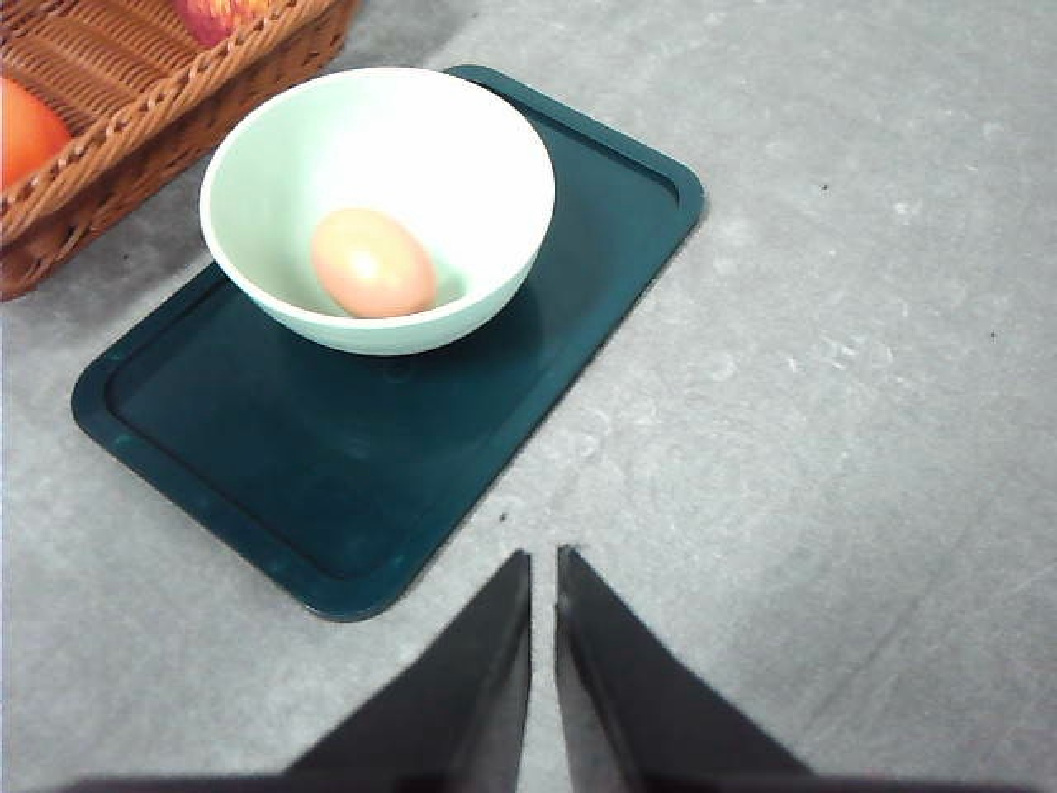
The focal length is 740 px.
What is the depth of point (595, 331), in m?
0.326
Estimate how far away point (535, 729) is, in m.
0.256
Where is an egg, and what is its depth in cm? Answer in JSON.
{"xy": [374, 265], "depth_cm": 28.7}
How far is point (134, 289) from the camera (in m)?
0.336
